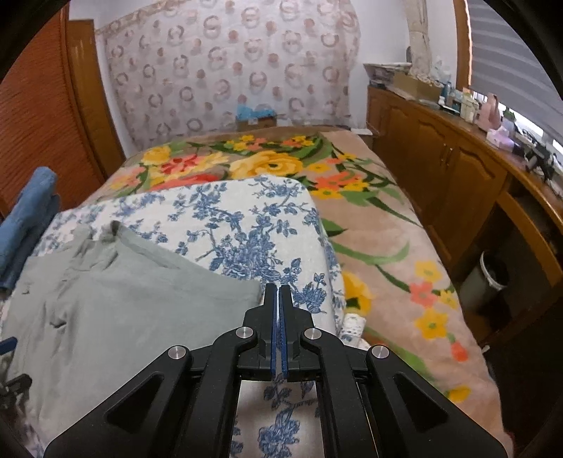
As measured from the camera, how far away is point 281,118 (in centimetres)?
172.6

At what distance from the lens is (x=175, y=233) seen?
0.795 ft

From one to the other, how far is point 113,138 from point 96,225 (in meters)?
2.037

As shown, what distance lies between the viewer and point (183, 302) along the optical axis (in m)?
0.179

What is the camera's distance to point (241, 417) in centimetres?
10.6

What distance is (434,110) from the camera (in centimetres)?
85.2

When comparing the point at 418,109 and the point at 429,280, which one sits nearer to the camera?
the point at 429,280

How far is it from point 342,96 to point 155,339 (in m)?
2.012

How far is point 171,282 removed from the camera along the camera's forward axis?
0.195 m

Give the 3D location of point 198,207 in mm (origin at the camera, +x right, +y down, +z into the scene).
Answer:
(-101, -34, 272)

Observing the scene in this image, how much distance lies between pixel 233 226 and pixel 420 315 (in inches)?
17.29

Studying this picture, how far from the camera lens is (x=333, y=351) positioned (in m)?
0.068

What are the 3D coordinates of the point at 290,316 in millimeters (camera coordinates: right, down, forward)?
(7, 39, 96)

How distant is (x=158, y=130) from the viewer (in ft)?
5.623

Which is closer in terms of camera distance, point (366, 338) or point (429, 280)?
point (366, 338)

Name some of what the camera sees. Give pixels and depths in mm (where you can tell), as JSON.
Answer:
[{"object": "small bin", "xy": [493, 278]}, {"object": "flowered blanket", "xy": [369, 229], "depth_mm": 581}]

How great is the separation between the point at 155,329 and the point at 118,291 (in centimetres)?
7.4

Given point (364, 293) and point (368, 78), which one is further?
point (368, 78)
